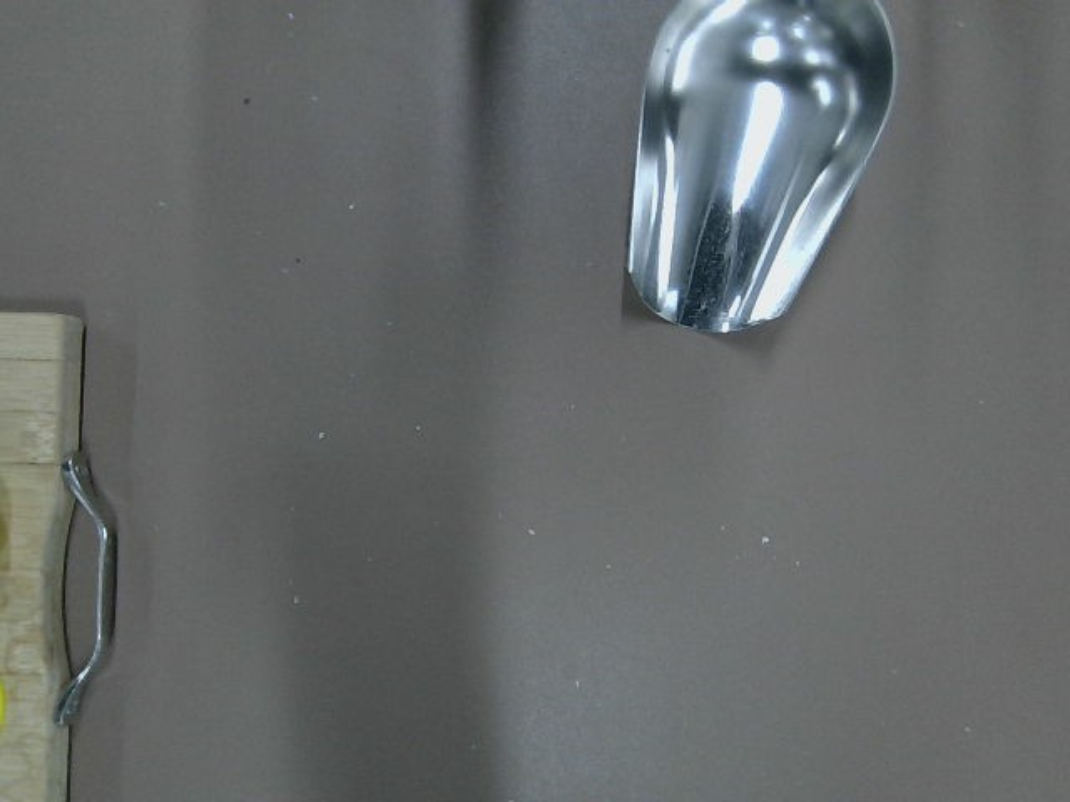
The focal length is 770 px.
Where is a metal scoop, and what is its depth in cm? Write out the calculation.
Pixel: (766, 101)
Edges: (640, 149), (859, 173)
Apparent size = √((859 − 640)² + (173 − 149)²) = 220 px
True size ≈ 9.1 cm
Depth = focal length × true size / apparent size = 770 × 9.1 / 220 = 31.9 cm
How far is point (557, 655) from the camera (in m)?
0.34
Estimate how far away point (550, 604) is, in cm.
34.4
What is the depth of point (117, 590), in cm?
34.7
